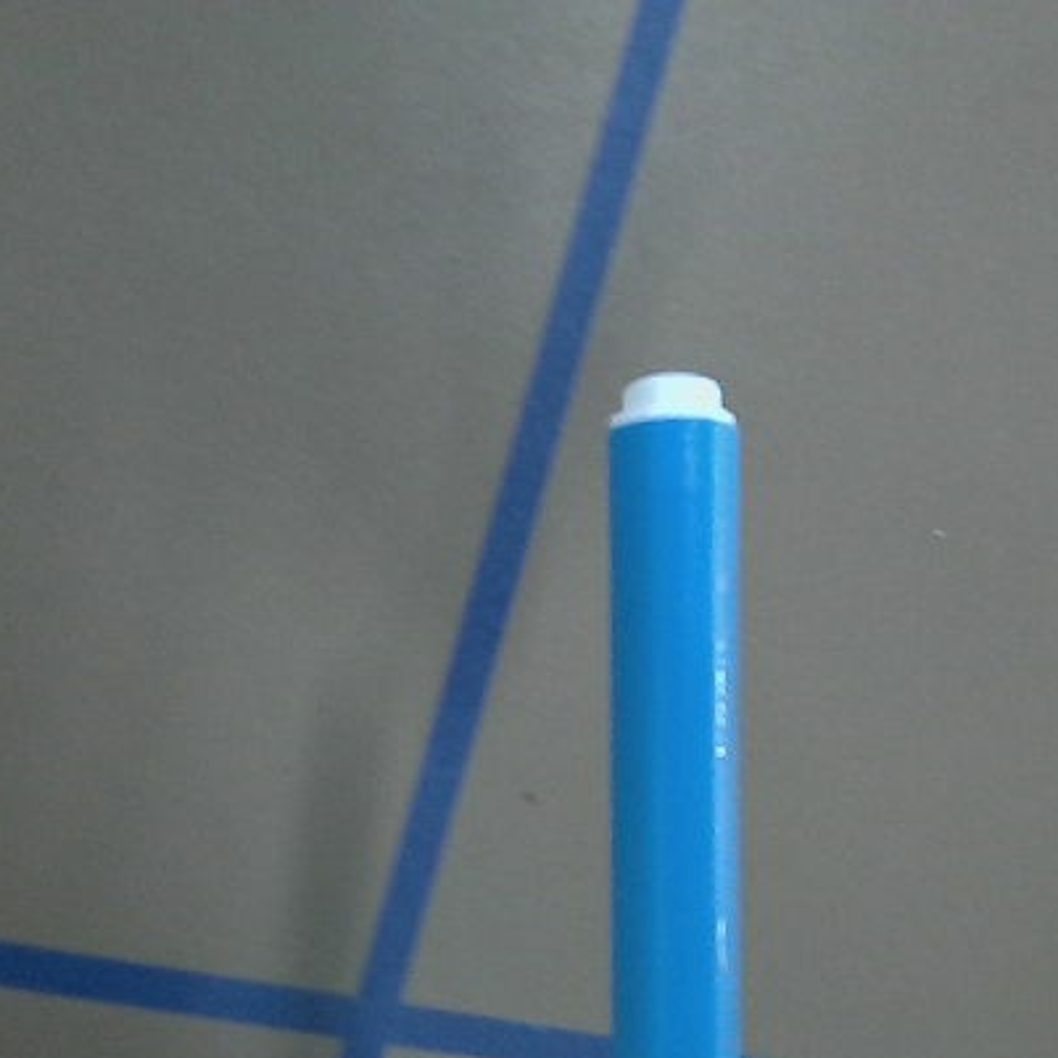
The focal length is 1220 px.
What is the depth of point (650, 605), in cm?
12.9
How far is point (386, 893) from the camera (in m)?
0.270
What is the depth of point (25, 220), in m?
0.245
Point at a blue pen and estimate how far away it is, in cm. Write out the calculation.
Position in the image: (676, 434)
Opposite edges: (614, 819), (738, 819)
Size in the image = 738 - 614 = 124 px
Real size ≈ 1.4 cm
Depth = focal length · real size / size in the image = 1220 · 1.4 / 124 = 13.8 cm
